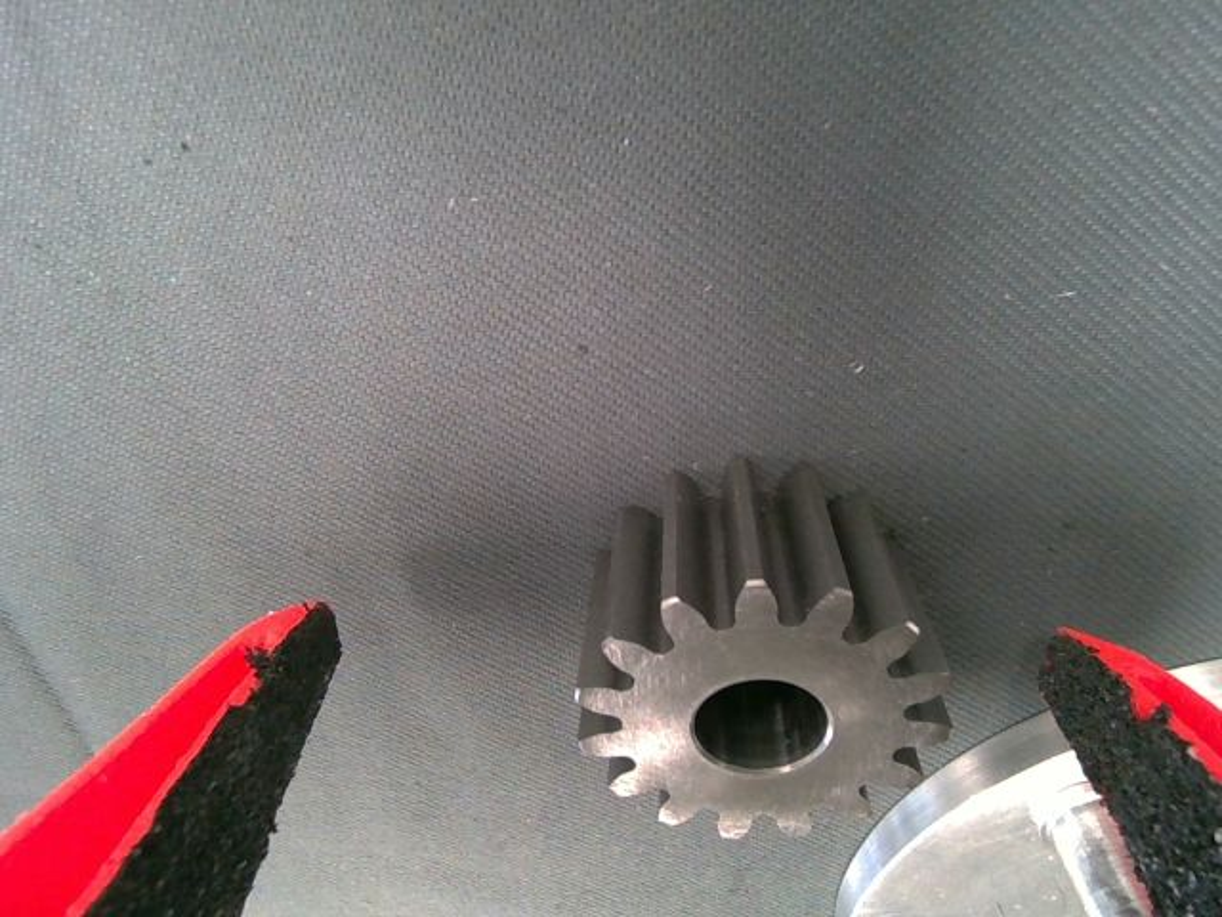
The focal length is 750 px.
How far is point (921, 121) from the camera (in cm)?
7.3
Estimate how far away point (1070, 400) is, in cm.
8.6
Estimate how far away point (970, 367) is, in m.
0.085
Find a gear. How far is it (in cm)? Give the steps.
Pixel: (770, 702)
Edge pixels: (585, 649), (940, 649)
Apparent size = 940 - 585 = 355 px
True size ≈ 3.9 cm
Distance from the camera = focal length * true size / apparent size = 750 * 3.9 / 355 = 8.2 cm
